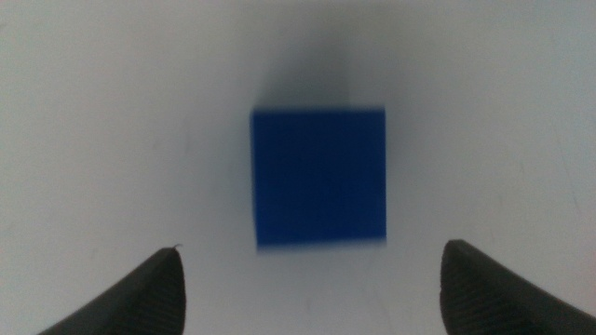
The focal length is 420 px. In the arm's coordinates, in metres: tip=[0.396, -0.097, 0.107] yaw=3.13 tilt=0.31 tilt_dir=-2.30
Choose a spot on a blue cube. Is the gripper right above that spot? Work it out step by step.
Blue cube: at (319, 177)
Spot straight below the gripper: (285, 235)
Gap right in the image ≈ 0.014 m
Gap up in the image ≈ 0.022 m
Image right, in the arm's axes = (cos(yaw), sin(yaw)) = (cos(3.13), sin(3.13)) = (-1.000, 0.012)
Image up, in the arm's axes = (-sin(yaw), cos(yaw)) = (-0.012, -1.000)
Move = gap right × image right + gap up × image up = 0.014 × (-1.000, 0.012) + 0.022 × (-0.012, -1.000) = (-0.014, -0.022) m
Target = tip + move = (0.396, -0.097) + (-0.014, -0.022) = (0.382, -0.119) m
Distance to move = √((-0.014)² + (-0.022)²) = 0.026 m
Lined up (within 0.02 m)? 0.026 ≥ 0.02, so no
